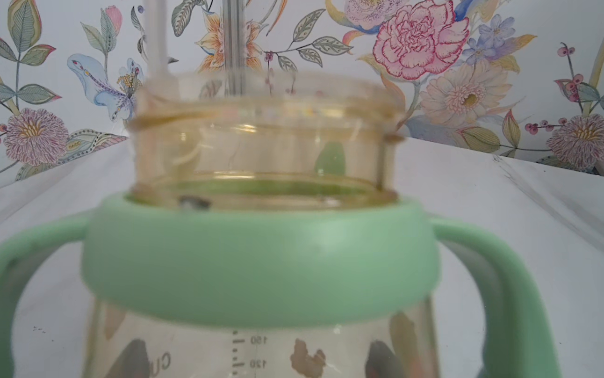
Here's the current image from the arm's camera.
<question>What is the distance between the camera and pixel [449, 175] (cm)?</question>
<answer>Close to 49.2 cm.</answer>
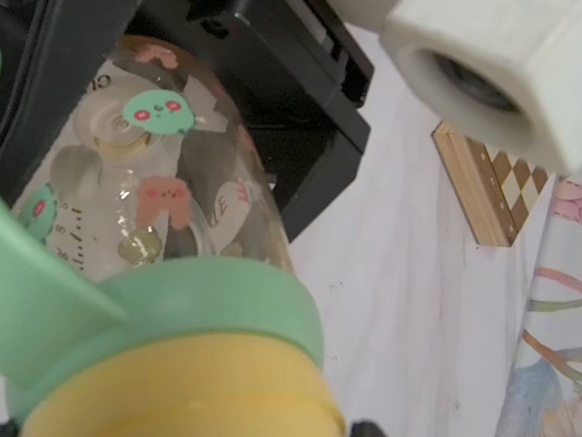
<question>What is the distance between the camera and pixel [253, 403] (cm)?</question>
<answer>Close to 7.6 cm.</answer>
